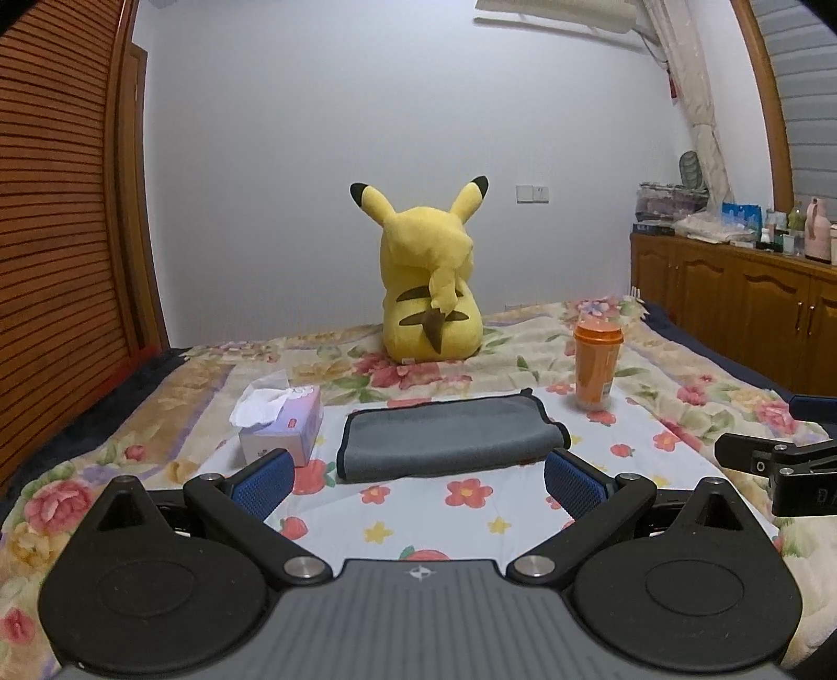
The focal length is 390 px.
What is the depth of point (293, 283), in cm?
178.4
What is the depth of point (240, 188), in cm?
159.2
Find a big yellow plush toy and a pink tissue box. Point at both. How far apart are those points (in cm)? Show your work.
Big yellow plush toy: pixel (431, 315), depth ≈ 81.9 cm
Pink tissue box: pixel (294, 430), depth ≈ 47.9 cm
Gap in the image plane ≈ 26.3 cm
Depth gap = 81.9 − 47.9 = 34.0 cm
Straight-line distance = √(gap in the image plane² + depth gap²) = √(26.3² + 34.0²) = 43.0 cm
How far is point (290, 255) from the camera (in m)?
1.736
